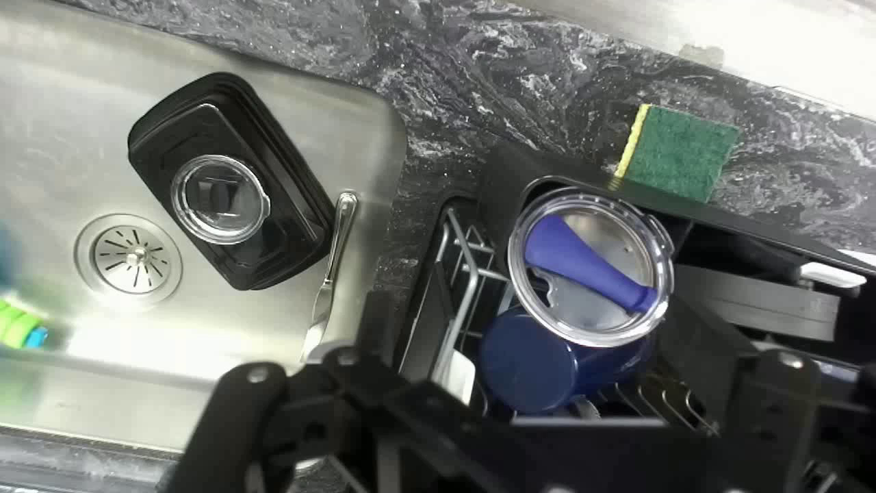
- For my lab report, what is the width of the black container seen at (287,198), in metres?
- Approximately 0.136 metres
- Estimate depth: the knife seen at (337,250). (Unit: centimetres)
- Approximately 56.6 centimetres
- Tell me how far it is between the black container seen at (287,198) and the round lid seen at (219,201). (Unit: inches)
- Approximately 2.5 inches
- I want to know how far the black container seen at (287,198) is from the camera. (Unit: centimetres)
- Approximately 49.2 centimetres
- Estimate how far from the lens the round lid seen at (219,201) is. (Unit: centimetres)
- Approximately 48.2 centimetres
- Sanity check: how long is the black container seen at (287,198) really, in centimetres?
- Approximately 21.8 centimetres
